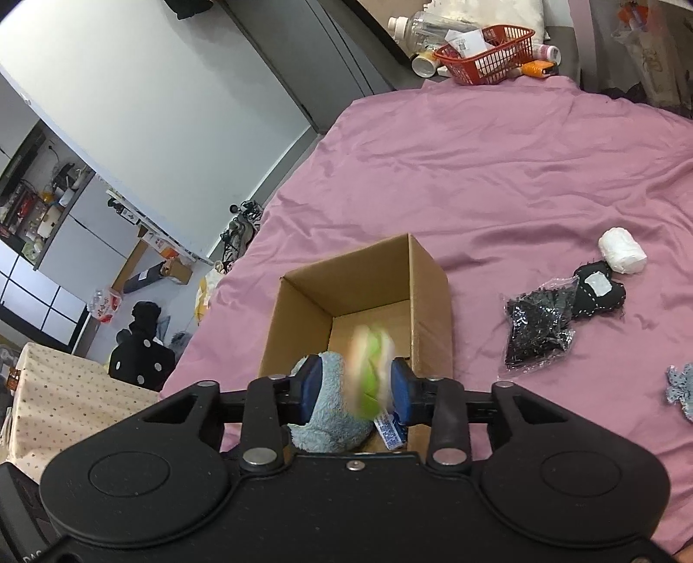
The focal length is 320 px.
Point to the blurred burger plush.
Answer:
[369,368]

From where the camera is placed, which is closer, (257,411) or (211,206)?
(257,411)

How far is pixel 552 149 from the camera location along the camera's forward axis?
0.335m

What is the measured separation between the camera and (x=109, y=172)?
0.967 meters

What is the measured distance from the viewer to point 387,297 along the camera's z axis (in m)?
0.339

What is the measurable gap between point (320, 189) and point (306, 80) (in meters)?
1.145

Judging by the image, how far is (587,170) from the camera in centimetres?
29.3

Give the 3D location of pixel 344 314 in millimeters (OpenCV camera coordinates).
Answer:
(-13, 33, 375)

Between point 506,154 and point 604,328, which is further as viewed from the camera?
point 506,154

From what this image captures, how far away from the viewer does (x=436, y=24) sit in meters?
0.540

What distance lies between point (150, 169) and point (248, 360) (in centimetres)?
114.4

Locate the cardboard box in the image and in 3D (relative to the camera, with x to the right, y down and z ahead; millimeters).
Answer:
[425, 294], at (54, 7, 245)

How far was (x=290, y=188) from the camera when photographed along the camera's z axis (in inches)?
22.48

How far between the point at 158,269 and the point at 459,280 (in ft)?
5.921

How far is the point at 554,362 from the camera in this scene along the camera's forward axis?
0.760 ft

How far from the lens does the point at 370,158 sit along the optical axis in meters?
0.497

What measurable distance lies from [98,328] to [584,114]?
2.915 m

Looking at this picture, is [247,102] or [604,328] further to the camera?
[247,102]

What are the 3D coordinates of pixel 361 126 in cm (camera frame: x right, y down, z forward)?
(1.0, -30.4, 56.6)
